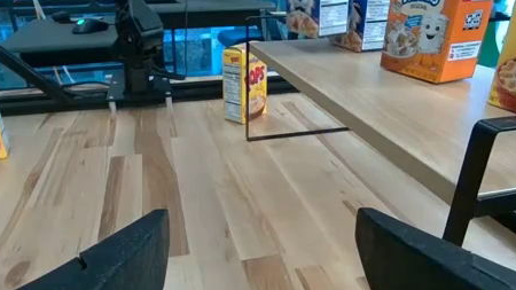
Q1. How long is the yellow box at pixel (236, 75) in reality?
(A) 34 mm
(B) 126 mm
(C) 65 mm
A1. (B)

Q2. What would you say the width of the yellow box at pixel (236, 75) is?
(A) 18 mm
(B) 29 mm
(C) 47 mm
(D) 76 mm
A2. (D)

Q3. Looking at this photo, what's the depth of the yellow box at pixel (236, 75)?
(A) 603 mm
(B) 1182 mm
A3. (A)

